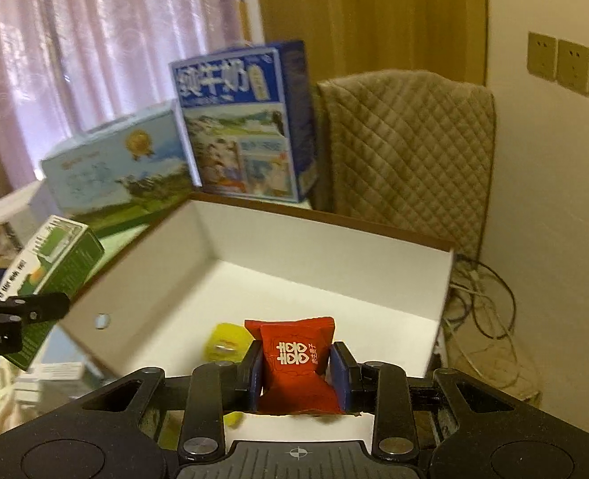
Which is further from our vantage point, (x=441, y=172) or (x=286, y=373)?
(x=441, y=172)

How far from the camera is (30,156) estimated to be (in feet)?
4.20

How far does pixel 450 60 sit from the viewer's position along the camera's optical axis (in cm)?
61.0

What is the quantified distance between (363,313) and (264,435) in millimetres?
182

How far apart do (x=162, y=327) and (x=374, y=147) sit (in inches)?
20.15

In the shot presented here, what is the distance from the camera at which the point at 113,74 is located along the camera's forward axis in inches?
47.39

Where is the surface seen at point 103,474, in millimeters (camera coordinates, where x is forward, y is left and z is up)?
(40, 34, -40)

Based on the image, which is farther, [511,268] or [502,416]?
[511,268]

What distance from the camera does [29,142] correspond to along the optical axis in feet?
4.07

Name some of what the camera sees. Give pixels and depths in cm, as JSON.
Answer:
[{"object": "sachet", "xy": [296, 362], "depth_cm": 12.0}]

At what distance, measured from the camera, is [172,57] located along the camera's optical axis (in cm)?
122.4

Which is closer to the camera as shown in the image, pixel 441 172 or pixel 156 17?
pixel 441 172

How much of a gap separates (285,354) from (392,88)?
62.3 centimetres

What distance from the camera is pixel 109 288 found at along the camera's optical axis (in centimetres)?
34.1

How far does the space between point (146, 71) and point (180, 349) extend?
135.8 centimetres

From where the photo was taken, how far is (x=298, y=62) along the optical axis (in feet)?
1.62

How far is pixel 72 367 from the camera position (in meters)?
0.32

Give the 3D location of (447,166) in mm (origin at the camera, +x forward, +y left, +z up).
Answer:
(689, -345, 170)
